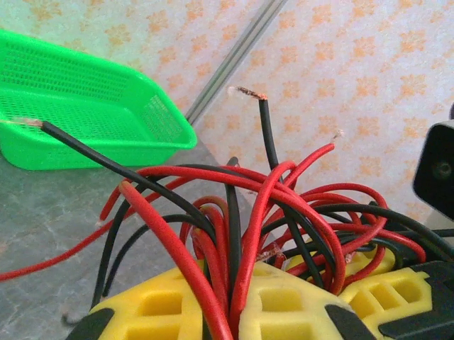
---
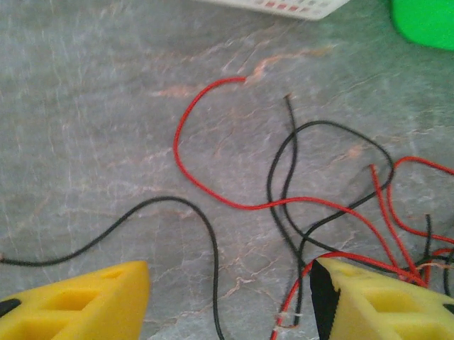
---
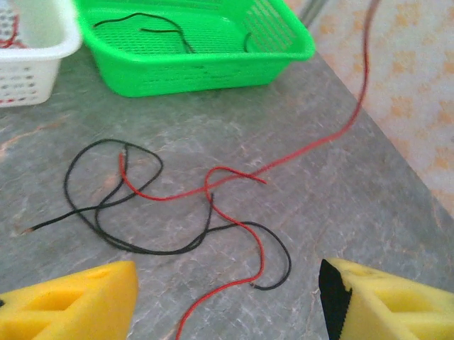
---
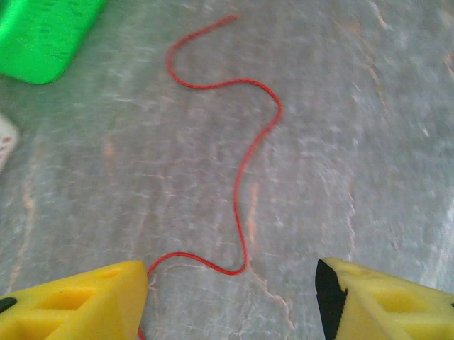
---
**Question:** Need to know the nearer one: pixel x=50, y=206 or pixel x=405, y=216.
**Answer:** Pixel x=405, y=216.

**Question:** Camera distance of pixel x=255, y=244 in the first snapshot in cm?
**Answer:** Approx. 7.5cm.

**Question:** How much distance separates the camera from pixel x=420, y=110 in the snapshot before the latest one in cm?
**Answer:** Approx. 58.6cm.

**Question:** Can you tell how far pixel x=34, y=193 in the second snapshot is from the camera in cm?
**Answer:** Approx. 20.5cm.

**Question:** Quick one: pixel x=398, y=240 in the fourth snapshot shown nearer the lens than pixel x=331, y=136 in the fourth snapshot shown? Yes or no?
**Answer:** Yes.

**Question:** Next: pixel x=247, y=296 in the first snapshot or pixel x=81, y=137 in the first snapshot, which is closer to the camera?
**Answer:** Pixel x=247, y=296 in the first snapshot.

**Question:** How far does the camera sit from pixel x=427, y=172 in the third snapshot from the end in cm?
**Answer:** Approx. 25.9cm.

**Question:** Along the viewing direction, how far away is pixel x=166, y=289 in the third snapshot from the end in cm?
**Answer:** Approx. 20.8cm.

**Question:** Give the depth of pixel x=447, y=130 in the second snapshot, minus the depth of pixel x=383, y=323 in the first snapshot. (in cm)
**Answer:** 17.0cm.

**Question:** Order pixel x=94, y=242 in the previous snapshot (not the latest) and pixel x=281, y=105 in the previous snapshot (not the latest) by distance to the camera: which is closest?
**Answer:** Pixel x=94, y=242 in the previous snapshot (not the latest).

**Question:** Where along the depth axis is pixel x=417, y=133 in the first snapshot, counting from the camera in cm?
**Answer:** Approx. 60.2cm.

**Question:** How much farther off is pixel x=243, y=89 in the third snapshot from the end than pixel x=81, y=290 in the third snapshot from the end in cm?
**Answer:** Approx. 17.2cm.

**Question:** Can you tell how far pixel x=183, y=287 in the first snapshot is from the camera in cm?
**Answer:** Approx. 7.2cm.

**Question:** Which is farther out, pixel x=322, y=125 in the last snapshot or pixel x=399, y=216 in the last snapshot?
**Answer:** Pixel x=322, y=125 in the last snapshot.

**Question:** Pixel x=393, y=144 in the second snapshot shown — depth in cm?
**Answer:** Approx. 25.9cm.

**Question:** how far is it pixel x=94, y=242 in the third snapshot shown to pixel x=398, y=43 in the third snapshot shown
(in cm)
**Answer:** Approx. 68.7cm.

